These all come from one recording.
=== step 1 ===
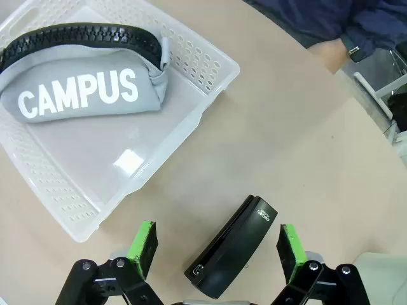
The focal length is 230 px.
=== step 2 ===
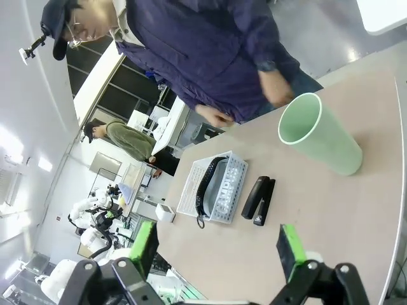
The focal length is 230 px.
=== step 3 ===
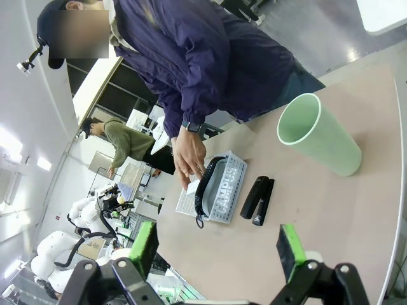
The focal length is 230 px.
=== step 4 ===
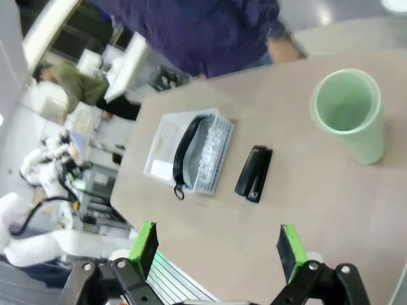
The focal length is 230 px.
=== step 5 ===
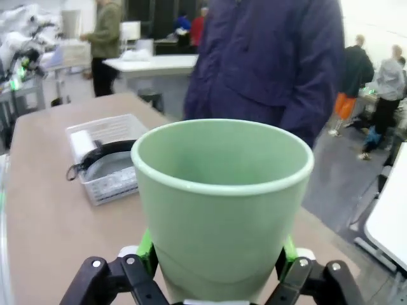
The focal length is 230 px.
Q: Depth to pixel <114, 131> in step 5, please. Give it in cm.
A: 68.4
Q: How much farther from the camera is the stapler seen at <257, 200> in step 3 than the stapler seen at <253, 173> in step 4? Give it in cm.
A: 7.3
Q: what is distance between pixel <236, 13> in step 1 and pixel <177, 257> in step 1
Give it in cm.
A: 35.0
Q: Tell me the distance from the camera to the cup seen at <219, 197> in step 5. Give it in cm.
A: 6.4
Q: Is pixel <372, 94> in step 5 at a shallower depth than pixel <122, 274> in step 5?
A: no
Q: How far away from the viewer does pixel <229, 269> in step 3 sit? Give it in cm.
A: 54.8
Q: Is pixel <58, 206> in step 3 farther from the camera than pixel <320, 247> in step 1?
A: yes
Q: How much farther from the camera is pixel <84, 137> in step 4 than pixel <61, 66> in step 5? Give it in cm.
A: 33.7
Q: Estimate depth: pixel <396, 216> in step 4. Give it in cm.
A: 25.5
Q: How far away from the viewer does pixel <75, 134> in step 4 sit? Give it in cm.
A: 205.4
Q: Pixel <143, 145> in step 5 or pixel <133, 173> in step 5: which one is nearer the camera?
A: pixel <143, 145> in step 5
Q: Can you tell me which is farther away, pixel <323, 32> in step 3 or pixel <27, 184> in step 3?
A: pixel <27, 184> in step 3
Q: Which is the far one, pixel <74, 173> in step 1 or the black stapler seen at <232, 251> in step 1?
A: pixel <74, 173> in step 1
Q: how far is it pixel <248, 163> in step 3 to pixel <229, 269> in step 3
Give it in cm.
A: 31.5
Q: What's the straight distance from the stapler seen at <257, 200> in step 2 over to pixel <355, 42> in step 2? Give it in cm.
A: 191.4
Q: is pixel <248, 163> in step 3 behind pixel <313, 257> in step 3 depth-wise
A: yes
